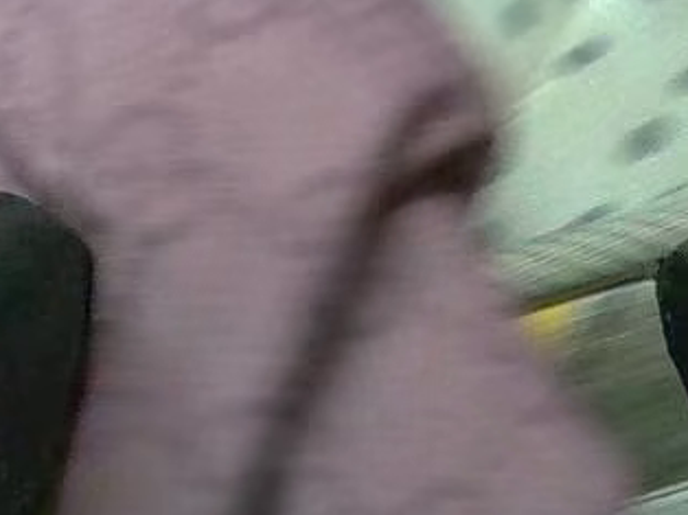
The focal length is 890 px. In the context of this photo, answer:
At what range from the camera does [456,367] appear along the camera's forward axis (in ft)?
0.346

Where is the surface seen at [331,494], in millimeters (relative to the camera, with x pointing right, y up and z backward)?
(-1, -24, -95)

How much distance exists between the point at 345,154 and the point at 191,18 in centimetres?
3.2

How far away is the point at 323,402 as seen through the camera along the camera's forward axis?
3.88 inches

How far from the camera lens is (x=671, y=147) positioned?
0.144m

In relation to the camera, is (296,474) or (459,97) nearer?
(296,474)

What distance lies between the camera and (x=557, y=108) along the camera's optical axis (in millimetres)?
143

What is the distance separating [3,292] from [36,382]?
11mm

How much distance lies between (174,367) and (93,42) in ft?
0.169

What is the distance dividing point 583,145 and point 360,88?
0.044 metres

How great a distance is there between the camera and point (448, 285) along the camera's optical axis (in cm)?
11.3

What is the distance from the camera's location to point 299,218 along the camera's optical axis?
0.106m

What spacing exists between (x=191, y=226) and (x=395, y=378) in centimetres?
2.9

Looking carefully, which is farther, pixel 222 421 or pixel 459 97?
pixel 459 97

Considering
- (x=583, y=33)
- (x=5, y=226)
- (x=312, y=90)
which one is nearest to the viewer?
(x=5, y=226)

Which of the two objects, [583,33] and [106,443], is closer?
[106,443]

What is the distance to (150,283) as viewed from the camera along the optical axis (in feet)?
0.331

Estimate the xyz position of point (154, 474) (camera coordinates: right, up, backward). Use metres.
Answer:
(-0.019, -0.022, -0.090)

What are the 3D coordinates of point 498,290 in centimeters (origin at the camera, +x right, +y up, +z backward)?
(1.9, -0.4, -11.5)

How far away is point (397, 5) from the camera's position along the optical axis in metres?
0.130

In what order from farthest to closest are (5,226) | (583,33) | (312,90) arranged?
(583,33)
(312,90)
(5,226)

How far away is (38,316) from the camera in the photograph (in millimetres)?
84

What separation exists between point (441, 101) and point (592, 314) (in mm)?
36
